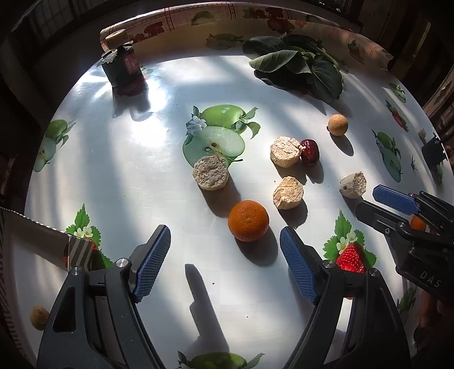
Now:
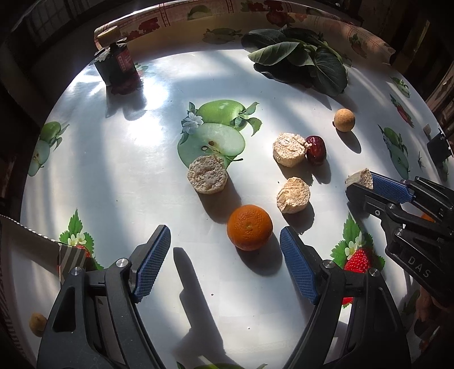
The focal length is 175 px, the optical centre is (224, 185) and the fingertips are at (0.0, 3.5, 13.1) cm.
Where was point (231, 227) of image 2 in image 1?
[231, 220]
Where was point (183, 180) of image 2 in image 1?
[187, 178]
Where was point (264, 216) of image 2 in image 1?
[261, 210]
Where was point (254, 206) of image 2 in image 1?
[252, 202]
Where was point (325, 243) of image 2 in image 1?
[318, 238]
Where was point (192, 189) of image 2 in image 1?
[196, 186]
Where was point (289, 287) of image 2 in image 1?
[285, 279]
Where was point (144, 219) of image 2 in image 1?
[150, 213]
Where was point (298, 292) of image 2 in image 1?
[295, 289]
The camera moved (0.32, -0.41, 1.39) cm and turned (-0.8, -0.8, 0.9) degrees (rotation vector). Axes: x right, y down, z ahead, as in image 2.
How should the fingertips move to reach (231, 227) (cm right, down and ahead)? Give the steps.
In image 1: (231, 220)
Lens distortion: small
With the camera's turn undone = (231, 220) rotated by (0.8, 0.8, -0.9) degrees = (234, 217)
Shift in y = 217 − 227 = -10 px
Pixels from centre = 217 − 185 = 32 px
Depth = (focal length × move down − pixels from centre × move ahead) / shift = (175 × (-0.41) − 32 × 1.39) / (-10) = (-71.75 − 44.48) / (-10) = -116.23 / (-10) = 11.6 cm
Right of the camera = (x − centre x) × depth / focal length = (231 − 224) × 11.6 / 175 = 0.5 cm
Down from the camera = (y − centre y) × depth / focal length = (227 − 185) × 11.6 / 175 = 2.8 cm
Offset = (right, down, depth) − fingertips = (0.5, 2.8, 11.6) − (0.0, 3.5, 13.1) = (0.5, -0.7, -1.5) cm
If I closed now, would that point be between the fingertips? maybe
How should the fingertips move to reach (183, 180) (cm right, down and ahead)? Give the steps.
In image 1: (187, 178)
Lens distortion: small
With the camera's turn undone = (187, 178) rotated by (0.8, 0.8, -0.9) degrees = (189, 176)
Shift in x = 189 − 183 = 6 px, too small to triangulate
Estimated depth ≈ 14.4 cm
Right of the camera ≈ -3.5 cm
Down from the camera ≈ -0.5 cm
Offset = (right, down, depth) − fingertips = (-3.5, -0.5, 14.4) − (0.0, 3.5, 13.1) = (-3.5, -4.0, 1.3) cm
If I closed now, would that point be between the fingertips? no
